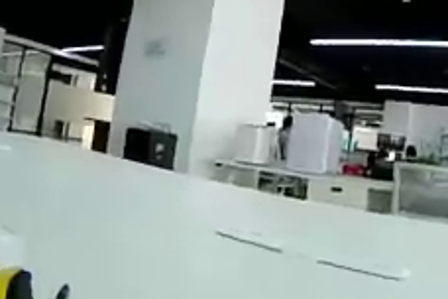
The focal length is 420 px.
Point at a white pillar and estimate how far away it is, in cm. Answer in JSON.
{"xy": [205, 28], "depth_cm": 332.2}
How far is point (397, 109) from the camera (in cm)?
557.8
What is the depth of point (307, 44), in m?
5.422
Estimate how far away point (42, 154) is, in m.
1.242
